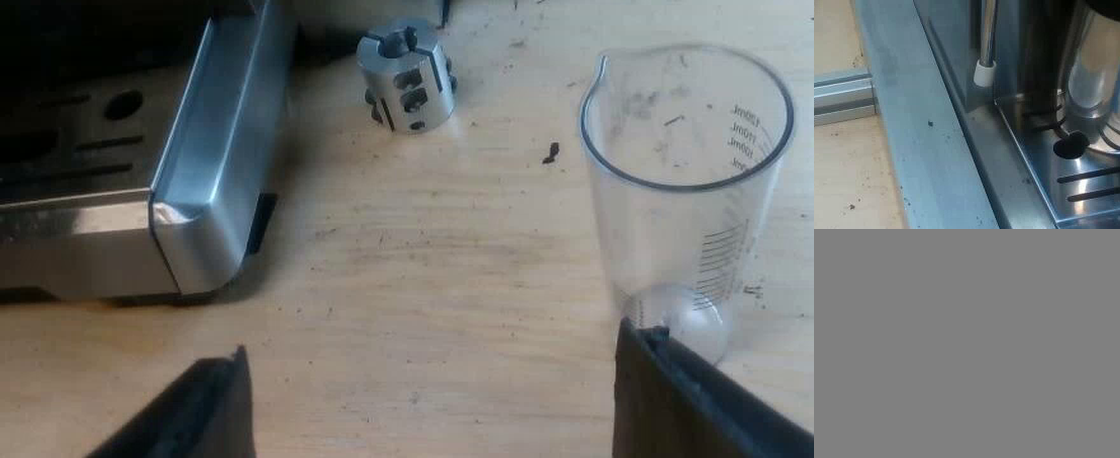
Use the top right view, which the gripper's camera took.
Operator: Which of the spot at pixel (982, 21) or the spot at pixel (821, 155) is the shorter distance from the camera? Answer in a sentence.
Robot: The spot at pixel (982, 21) is nearer the lens.
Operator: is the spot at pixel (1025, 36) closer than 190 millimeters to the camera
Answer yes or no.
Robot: No.
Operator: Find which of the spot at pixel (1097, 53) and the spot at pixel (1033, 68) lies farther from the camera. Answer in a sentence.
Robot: That's the spot at pixel (1033, 68).
